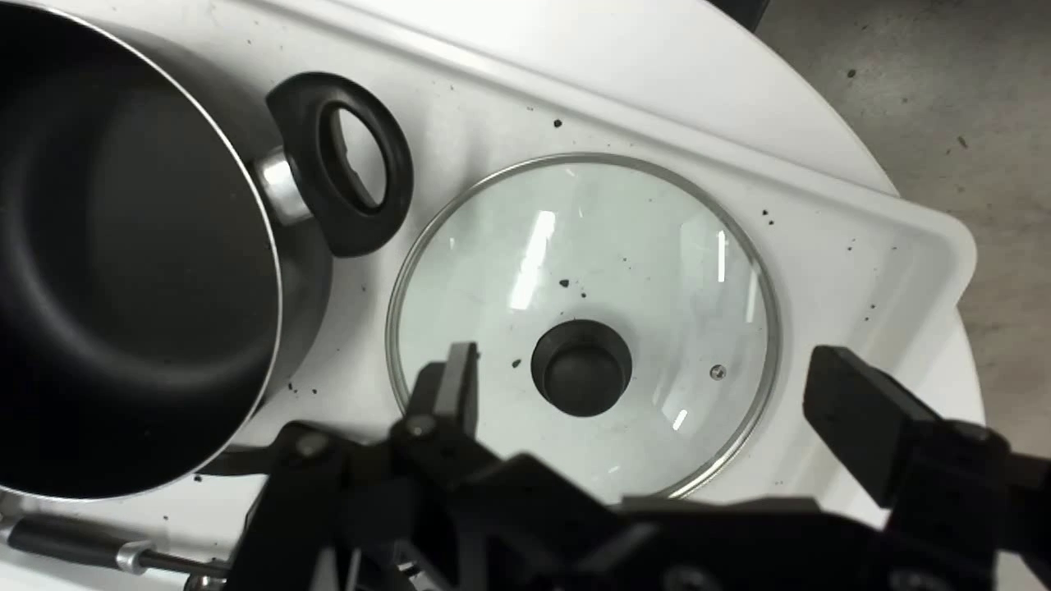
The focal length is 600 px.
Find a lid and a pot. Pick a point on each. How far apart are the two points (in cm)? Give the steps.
Lid: at (611, 274), depth ≈ 37.4 cm
Pot: at (139, 263), depth ≈ 39.2 cm
Offset across the image ≈ 30.4 cm
Depth offset = 39.2 − 37.4 = 1.8 cm
Straight-line distance = √(offset across the image² + depth offset²) = √(30.4² + 1.8²) = 30.5 cm
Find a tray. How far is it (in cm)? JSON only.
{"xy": [945, 237], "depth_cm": 33.2}
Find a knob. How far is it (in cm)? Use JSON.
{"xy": [580, 374], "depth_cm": 34.7}
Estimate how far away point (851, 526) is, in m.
0.094
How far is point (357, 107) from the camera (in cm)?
28.3
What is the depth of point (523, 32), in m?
0.345
